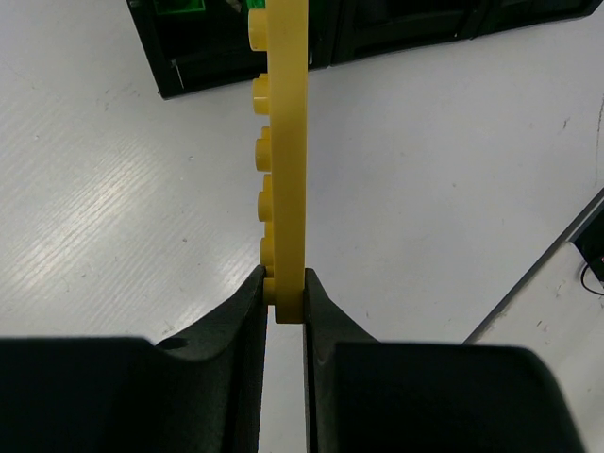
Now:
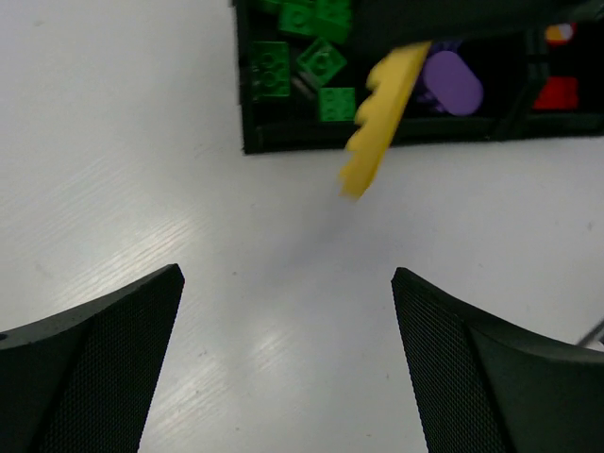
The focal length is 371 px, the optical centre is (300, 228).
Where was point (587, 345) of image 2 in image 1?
[559, 248]
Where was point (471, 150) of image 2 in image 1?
[437, 53]
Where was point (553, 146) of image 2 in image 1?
[528, 36]
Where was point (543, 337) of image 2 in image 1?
on the gripper
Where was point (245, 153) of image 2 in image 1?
[164, 97]
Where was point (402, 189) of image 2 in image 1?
[362, 112]
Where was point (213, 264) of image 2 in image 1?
[156, 236]
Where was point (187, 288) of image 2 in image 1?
[131, 267]
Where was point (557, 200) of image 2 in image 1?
[532, 100]
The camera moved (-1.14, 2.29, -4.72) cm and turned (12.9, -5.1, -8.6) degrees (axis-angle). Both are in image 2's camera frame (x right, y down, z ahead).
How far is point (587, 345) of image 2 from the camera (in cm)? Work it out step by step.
Same point in image 1: (559, 248)
Lens distortion: small
Without the rotation = (559, 248) rotated by (-12.9, 5.1, 8.6) degrees = (614, 386)
Parallax in y = 386 - 345 = 41 px
Pixels from centre = 386 - 228 = 158 px
Depth = (focal length × move down - pixels from centre × move ahead) / parallax = (371 × 2.29 - 158 × (-4.72)) / 41 = (849.59 - (-745.76)) / 41 = 1595.35 / 41 = 38.9 cm
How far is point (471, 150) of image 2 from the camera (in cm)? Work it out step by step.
Same point in image 1: (437, 53)
Lens distortion: small
Without the rotation = (437, 53) rotated by (-12.9, 5.1, 8.6) degrees = (483, 165)
Parallax in y = 165 - 150 = 15 px
Pixels from centre = 165 - 228 = -63 px
Depth = (focal length × move down - pixels from centre × move ahead) / parallax = (371 × 2.29 - (-63) × (-4.72)) / 15 = (849.59 - 297.36) / 15 = 552.23 / 15 = 36.8 cm
